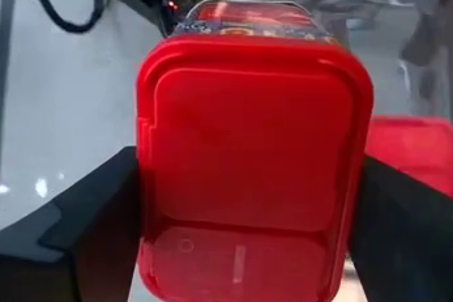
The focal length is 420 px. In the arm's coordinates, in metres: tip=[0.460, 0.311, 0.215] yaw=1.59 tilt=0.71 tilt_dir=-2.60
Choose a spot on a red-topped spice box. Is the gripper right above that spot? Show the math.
Red-topped spice box: pixel (253, 171)
Spot straight below the gripper: (242, 170)
Error right in the image ≈ 0.009 m
Error up in the image ≈ -0.002 m
Image right, in the arm's axes = (cos(yaw), sin(yaw)) = (cos(1.59), sin(1.59)) = (-0.019, 1.000)
Image up, in the arm's axes = (-sin(yaw), cos(yaw)) = (-1.000, -0.019)
Move = error right × image right + error up × image up = 0.009 × (-0.019, 1.000) + (-0.002) × (-1.000, -0.019) = (0.002, 0.009) m
New position = tip + move = (0.460, 0.311) + (0.002, 0.009) = (0.462, 0.320) m
Distance to move = √(0.002² + 0.009²) = 0.009 m
Lined up (within 0.02 m)? 0.009 < 0.02, so yes
